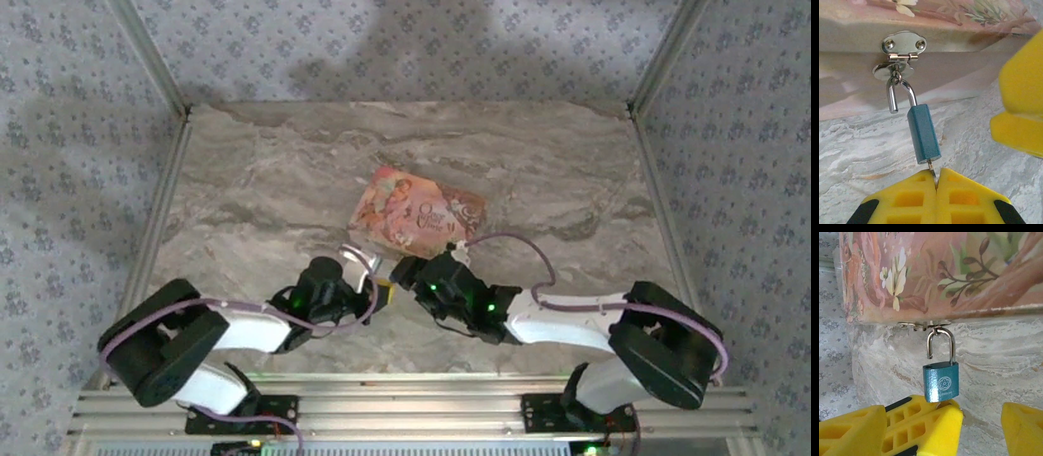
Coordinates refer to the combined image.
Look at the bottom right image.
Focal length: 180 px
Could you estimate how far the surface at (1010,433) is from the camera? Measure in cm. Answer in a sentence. From the viewpoint of this photo, the surface at (1010,433) is 8.1 centimeters away.
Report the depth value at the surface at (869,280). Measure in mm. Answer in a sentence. Measured from the camera, the surface at (869,280) is 136 millimeters away.
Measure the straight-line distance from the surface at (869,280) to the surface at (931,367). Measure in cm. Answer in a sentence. The direct distance between the surface at (869,280) and the surface at (931,367) works out to 7.8 centimeters.
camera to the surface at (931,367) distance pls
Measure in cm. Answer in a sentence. The range from the camera to the surface at (931,367) is 12.5 centimeters.
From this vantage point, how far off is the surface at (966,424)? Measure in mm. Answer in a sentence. The surface at (966,424) appears at a camera distance of 189 millimeters.
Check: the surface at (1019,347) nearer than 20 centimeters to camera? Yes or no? Yes.
